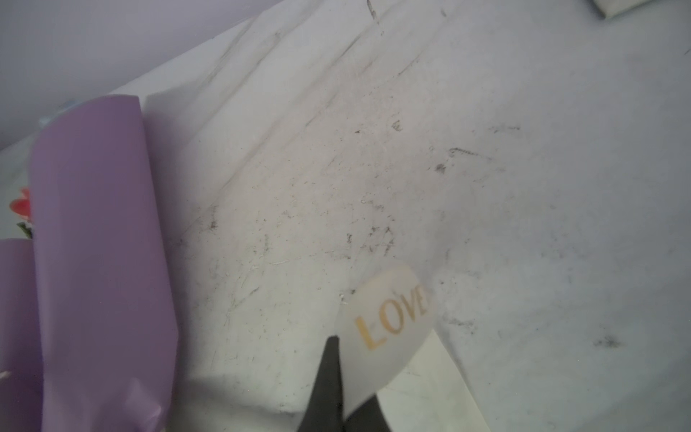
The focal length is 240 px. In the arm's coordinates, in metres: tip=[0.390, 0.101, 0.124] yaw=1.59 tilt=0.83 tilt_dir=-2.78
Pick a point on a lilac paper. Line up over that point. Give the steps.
Lilac paper: at (109, 330)
Spot straight below the gripper: (385, 319)
Offset right in the image: about -0.179 m
Offset up in the image: about -0.005 m
Image right, in the arm's axes = (cos(yaw), sin(yaw)) = (cos(1.59), sin(1.59)) = (-0.019, 1.000)
Image up, in the arm's axes = (-sin(yaw), cos(yaw)) = (-1.000, -0.019)
Move = offset right * image right + offset up * image up = -0.179 * (-0.019, 1.000) + (-0.005) * (-1.000, -0.019) = (0.008, -0.179) m
Goal = tip + move = (0.390, 0.101) + (0.008, -0.179) = (0.398, -0.078) m
Length of the move = sqrt(0.008^2 + (-0.179)^2) = 0.179 m
Lined up already (within 0.02 m)? 0.179 >= 0.02, so no
